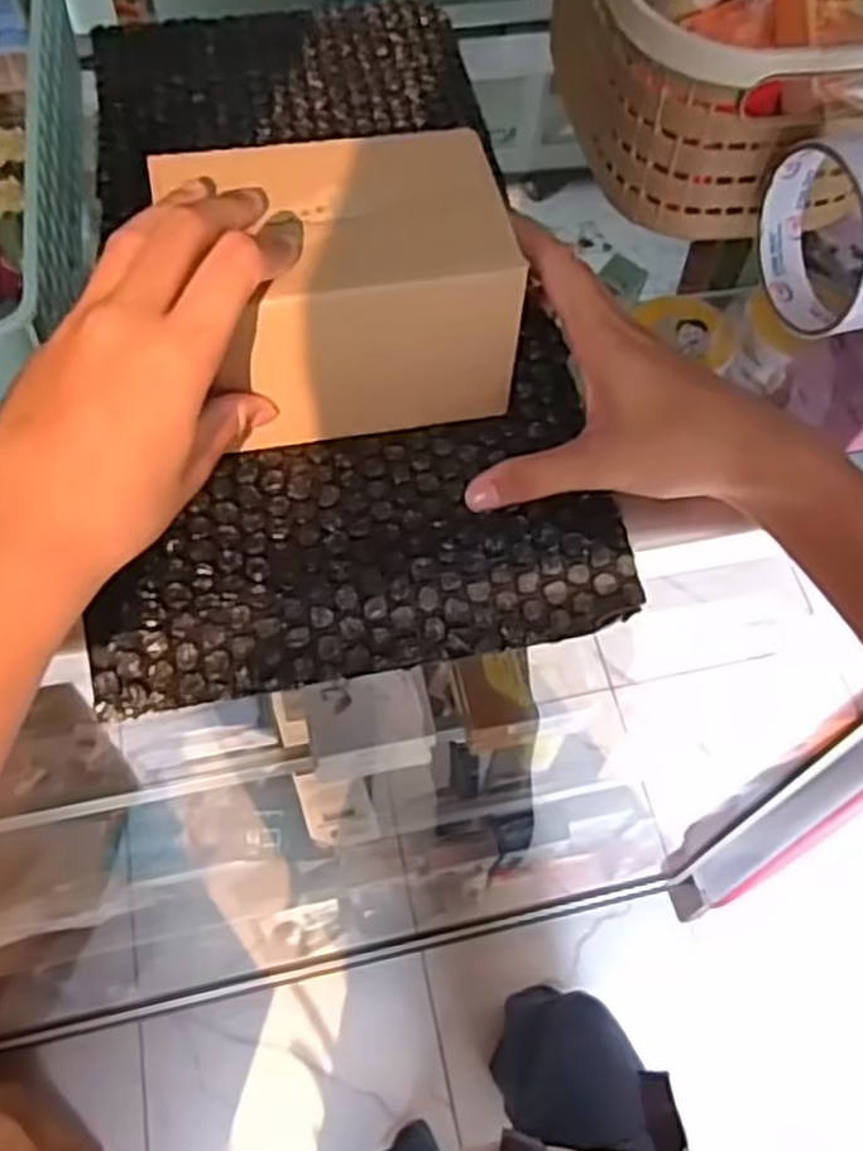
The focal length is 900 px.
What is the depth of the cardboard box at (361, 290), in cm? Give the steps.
Endpoints: (155, 202), (505, 202)
Physical size: about 14.2 cm
Size in pixels = 505 - 155 = 350 px
Distance = focal length * physical size / size in pixels = 900 * 14.2 / 350 = 36.5 cm
